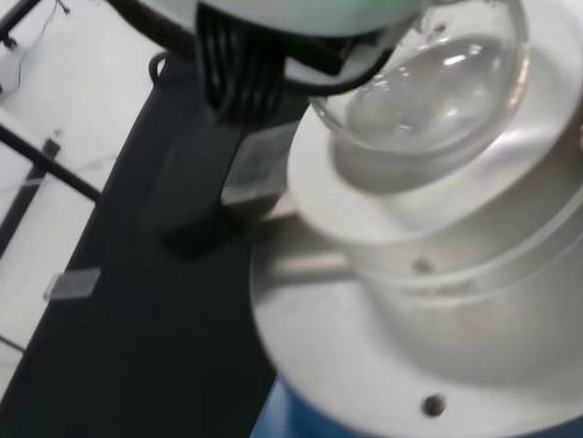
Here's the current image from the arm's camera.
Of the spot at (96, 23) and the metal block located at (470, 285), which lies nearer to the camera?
the metal block located at (470, 285)
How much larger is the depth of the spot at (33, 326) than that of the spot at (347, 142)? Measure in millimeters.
1585 mm
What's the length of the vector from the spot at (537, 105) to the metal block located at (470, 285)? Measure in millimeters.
42 mm
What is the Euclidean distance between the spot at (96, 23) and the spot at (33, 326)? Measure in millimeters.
1396 mm
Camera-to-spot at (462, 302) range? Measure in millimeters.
166 mm
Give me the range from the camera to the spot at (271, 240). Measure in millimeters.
216 mm
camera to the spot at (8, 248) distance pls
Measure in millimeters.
2094 mm
